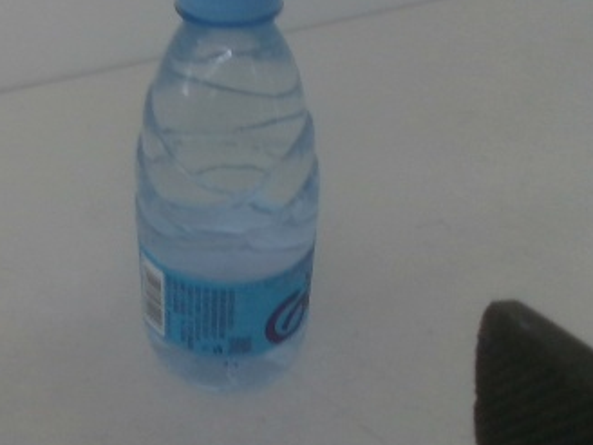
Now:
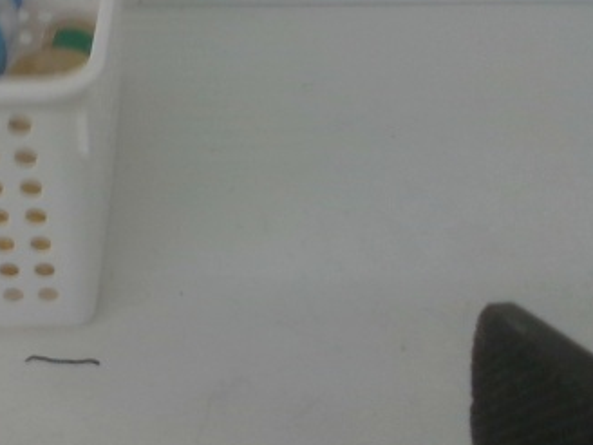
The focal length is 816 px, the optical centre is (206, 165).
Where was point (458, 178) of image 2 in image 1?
[71, 360]
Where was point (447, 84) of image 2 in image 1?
[54, 207]
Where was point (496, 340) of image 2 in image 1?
on the gripper
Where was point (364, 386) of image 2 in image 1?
out of view
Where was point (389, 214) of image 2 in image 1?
out of view
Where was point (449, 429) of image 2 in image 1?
out of view
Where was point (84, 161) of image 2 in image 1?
out of view
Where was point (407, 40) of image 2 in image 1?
[2, 153]
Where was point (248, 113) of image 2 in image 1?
out of view
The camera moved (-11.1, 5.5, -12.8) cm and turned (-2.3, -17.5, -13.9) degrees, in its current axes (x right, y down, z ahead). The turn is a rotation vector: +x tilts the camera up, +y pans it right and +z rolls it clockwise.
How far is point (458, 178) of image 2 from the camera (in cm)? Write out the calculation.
Match in image 1: (71, 360)
Lens distortion: small
Corrected for the turn = (71, 360) rotated by (2.3, 17.5, 13.9) degrees = (282, 316)
Shift in x = 282 - 458 = -176 px
Pixels from centre = 282 - 206 = 76 px
Depth = (focal length * move right - pixels from centre * move ahead) / shift = (816 * (-11.1) - 76 * (-12.8)) / (-176) = (-9057.6 - (-972.8)) / (-176) = -8084.8 / (-176) = 45.9 cm
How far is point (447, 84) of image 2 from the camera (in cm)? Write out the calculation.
Match in image 1: (54, 207)
Lens distortion: small
Corrected for the turn = (54, 207) rotated by (2.3, 17.5, 13.9) degrees = (301, 167)
Shift in x = 301 - 447 = -146 px
Pixels from centre = 301 - 206 = 95 px
Depth = (focal length * move right - pixels from centre * move ahead) / shift = (816 * (-11.1) - 95 * (-12.8)) / (-146) = (-9057.6 - (-1216)) / (-146) = -7841.6 / (-146) = 53.7 cm
